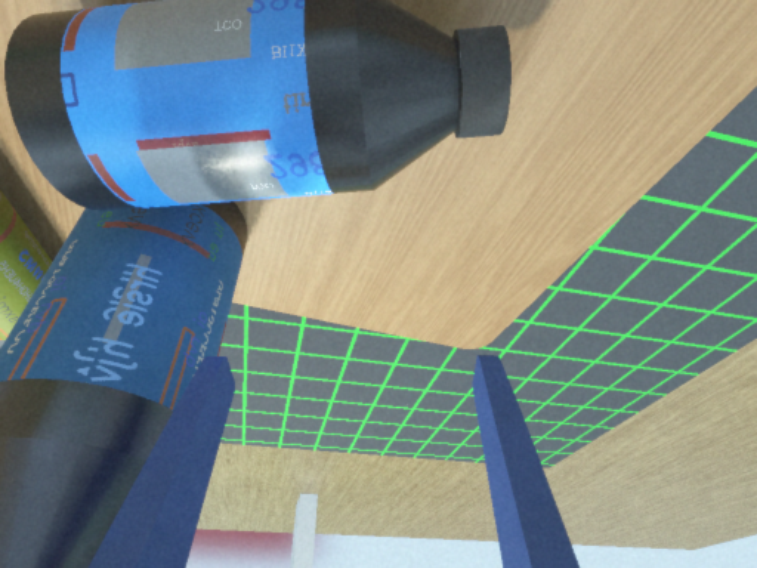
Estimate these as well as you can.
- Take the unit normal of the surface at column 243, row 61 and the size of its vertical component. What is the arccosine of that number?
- about 46°
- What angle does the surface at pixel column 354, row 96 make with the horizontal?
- about 26°
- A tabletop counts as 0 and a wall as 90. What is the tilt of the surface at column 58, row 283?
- about 90°
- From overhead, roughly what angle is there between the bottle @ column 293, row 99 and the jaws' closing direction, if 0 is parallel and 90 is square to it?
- about 4°
